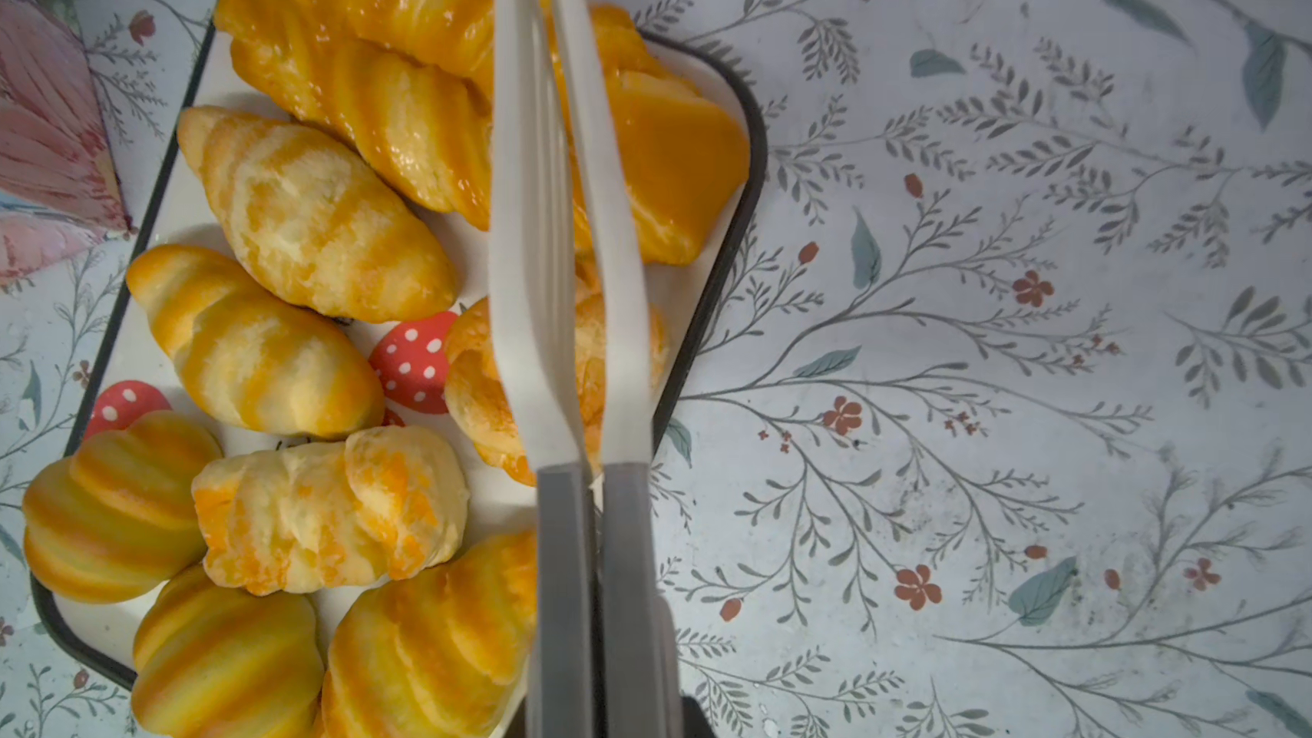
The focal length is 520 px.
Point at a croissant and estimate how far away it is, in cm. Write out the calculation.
Pixel: (327, 237)
Edge pixels: (193, 108), (411, 319)
Size in pixels = sqrt((411 - 193)^2 + (319 - 108)^2) = 303 px
Actual size ≈ 12.8 cm
Distance from the camera = focal length * actual size / size in pixels = 520 * 12.8 / 303 = 22.0 cm
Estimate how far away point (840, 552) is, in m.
0.228
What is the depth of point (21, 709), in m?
0.281
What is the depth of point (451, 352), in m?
0.209
